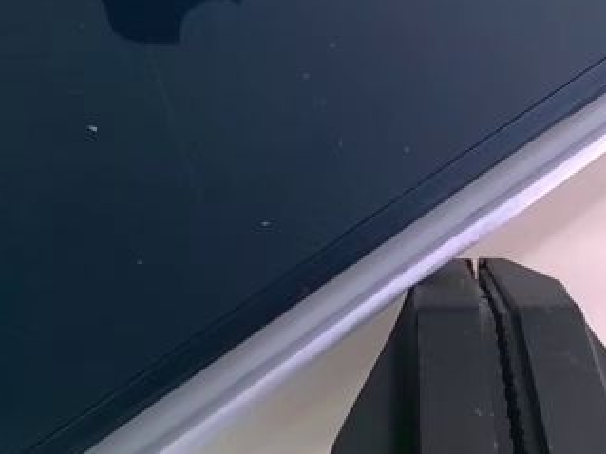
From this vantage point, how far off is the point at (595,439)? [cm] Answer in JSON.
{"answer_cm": 6.0}
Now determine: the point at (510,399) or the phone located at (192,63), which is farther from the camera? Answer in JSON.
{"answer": "phone located at (192,63)"}
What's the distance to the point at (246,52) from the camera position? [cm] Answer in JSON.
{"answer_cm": 8.9}
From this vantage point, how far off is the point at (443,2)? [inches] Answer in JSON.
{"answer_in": 3.6}
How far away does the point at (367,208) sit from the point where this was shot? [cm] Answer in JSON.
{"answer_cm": 9.0}
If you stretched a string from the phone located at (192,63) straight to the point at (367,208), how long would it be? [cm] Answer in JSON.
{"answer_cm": 2.6}
